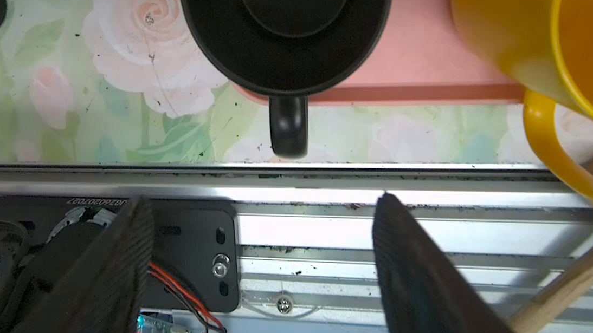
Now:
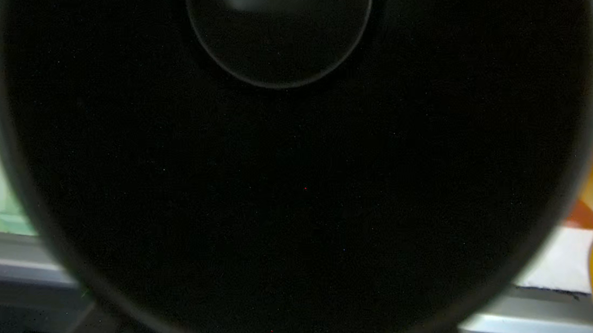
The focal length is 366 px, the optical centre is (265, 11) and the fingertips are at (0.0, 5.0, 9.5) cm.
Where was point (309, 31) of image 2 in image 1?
out of view
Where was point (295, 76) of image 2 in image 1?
[313, 27]
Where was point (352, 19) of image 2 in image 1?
out of view
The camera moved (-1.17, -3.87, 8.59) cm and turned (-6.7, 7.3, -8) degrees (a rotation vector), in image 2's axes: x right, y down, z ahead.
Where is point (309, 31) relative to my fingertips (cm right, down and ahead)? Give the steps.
Match in image 1: out of view, so can't triangulate
Estimated depth ≈ 13.2 cm
Right of the camera = (x − centre x) × depth ÷ focal length = (309 − 265) × 13.2 ÷ 366 = 1.6 cm
Down from the camera = (y − centre y) × depth ÷ focal length = (31 − 11) × 13.2 ÷ 366 = 0.7 cm
From the fingertips = (right, down, depth) − fingertips = (1.6, 0.7, 13.2) − (0.0, 5.0, 9.5) = (1.6, -4.3, 3.7) cm
Between the fingers? no
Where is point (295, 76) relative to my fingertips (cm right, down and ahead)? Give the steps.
Match in image 1: (313, 27)
Lens distortion: small
With the camera's turn undone = (313, 27) rotated by (6.7, -7.3, 8) degrees = (267, -12)
Disparity in y = -12 − 76 = -88 px
Pixels from centre = -12 − 11 = -23 px
Depth = (focal length × move down − pixels from centre × move ahead) ÷ disparity = (366 × (-3.87) − (-23) × 8.59) ÷ (-88) = (-1416.42 − (-197.57)) ÷ (-88) = -1218.85 ÷ (-88) = 13.9 cm
Right of the camera ≈ 1.2 cm
Down from the camera ≈ 2.3 cm
From the fingertips = (right, down, depth) − fingertips = (1.2, 2.3, 13.9) − (0.0, 5.0, 9.5) = (1.2, -2.7, 4.4) cm
Between the fingers? no
